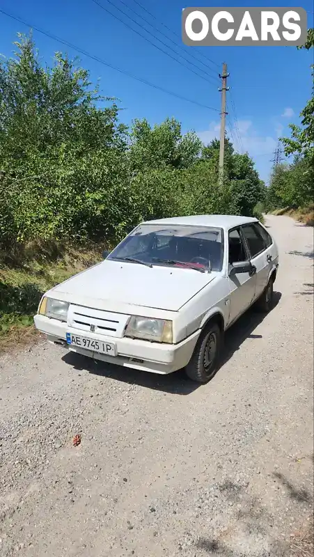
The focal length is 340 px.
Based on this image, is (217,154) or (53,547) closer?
(53,547)

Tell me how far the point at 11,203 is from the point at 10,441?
4.16 m

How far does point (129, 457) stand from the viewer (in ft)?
8.25

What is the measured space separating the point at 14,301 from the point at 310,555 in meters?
4.55

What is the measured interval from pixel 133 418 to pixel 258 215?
37.4 m

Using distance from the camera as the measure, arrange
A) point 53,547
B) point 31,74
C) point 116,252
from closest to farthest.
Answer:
1. point 53,547
2. point 116,252
3. point 31,74

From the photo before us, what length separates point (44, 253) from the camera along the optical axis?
7.52m

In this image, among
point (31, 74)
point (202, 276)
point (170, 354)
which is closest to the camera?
point (170, 354)

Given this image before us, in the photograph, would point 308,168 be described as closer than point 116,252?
No

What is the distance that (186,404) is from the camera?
316 cm

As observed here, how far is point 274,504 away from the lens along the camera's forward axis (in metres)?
2.16

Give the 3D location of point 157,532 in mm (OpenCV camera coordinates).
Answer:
(4, 1469, 1954)

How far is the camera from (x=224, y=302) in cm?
373

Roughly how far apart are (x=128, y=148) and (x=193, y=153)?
1518cm

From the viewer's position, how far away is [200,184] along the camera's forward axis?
1421cm

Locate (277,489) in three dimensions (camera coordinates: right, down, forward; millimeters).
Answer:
(815, 1430, 2283)

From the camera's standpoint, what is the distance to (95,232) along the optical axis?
9.09m

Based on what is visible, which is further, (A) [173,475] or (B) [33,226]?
(B) [33,226]

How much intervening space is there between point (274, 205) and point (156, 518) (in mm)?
67802

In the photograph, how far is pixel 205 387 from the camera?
3.46 meters

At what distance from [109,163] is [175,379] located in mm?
6452

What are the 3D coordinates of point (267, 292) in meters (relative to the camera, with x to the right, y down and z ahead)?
(1.89, 0.24, 5.77)

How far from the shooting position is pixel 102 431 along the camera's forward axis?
2775mm
